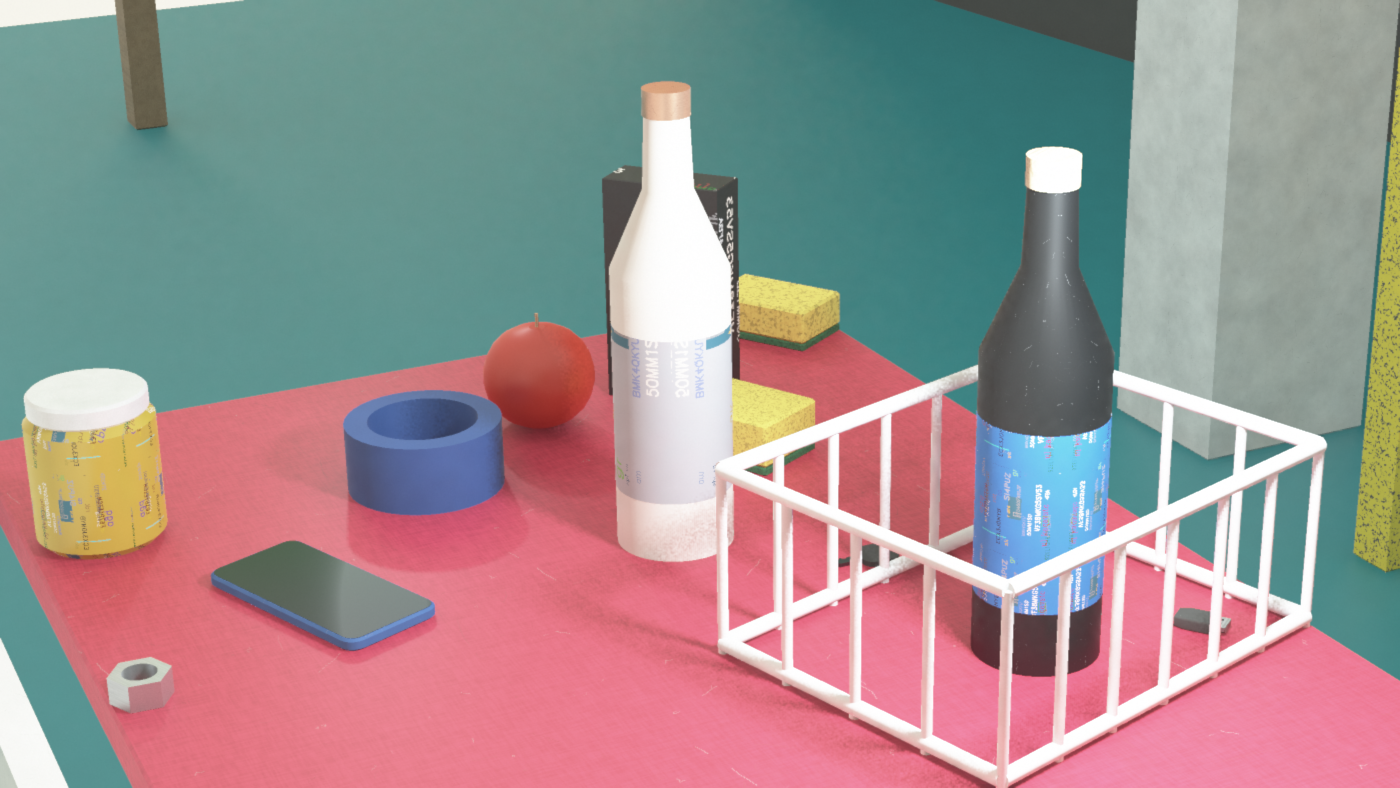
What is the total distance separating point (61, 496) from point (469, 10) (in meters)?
4.448

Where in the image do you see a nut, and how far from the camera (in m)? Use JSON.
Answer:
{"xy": [140, 685], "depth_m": 1.358}

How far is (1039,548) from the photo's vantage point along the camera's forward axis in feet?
4.442

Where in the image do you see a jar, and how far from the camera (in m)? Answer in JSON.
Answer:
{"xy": [94, 463], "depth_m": 1.524}

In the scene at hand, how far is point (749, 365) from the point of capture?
1861mm

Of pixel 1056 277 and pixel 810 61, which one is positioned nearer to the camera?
pixel 1056 277

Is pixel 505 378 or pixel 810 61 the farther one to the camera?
pixel 810 61

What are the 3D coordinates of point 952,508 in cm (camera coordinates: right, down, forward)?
(16.9, 7.7, 160.5)

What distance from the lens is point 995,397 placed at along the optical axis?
1337 millimetres

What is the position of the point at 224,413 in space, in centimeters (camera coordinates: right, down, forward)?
(-35.4, 1.5, 178.6)

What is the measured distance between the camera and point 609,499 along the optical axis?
1628 mm

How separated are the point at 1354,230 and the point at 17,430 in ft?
6.094

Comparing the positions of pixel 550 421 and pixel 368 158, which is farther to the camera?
pixel 368 158

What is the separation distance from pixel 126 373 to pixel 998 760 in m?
0.652

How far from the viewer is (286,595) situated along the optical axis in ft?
4.859

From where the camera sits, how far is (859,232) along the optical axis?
13.641 ft

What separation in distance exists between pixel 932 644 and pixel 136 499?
1.838 feet

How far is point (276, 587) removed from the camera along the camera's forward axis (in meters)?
1.492

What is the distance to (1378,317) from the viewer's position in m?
2.806
